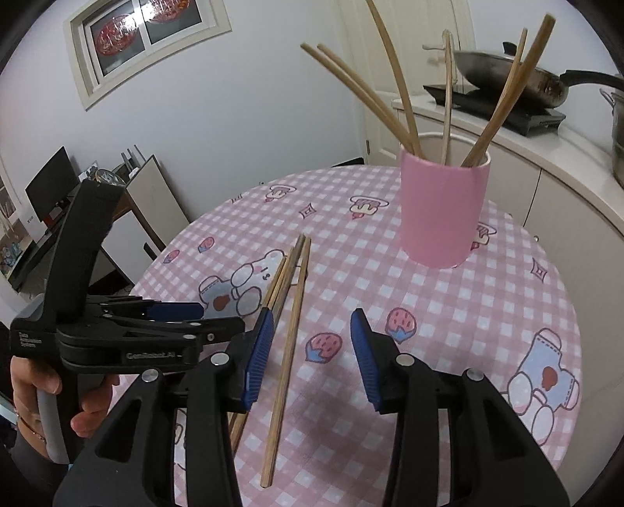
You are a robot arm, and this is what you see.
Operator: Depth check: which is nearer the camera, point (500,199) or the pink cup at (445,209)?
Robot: pink cup at (445,209)
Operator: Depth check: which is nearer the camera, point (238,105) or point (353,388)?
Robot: point (353,388)
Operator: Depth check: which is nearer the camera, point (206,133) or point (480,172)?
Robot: point (480,172)
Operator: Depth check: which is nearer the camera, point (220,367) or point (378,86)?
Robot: point (220,367)
